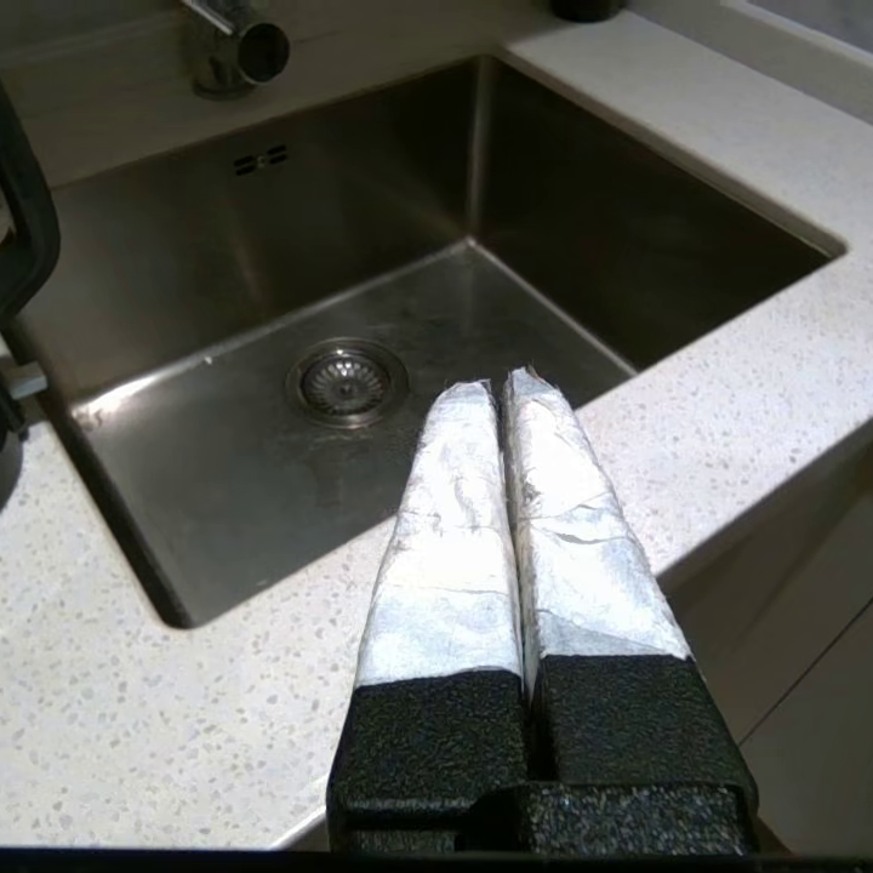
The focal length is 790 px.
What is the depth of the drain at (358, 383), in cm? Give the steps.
Physical size: about 11.3 cm
Endpoints: (286, 383), (406, 383)
Size in pixels = 406 - 286 = 120 px
Distance = focal length * physical size / size in pixels = 790 * 11.3 / 120 = 74.4 cm
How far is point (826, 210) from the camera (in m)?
0.561
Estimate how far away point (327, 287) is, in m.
0.807
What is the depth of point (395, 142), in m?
0.743
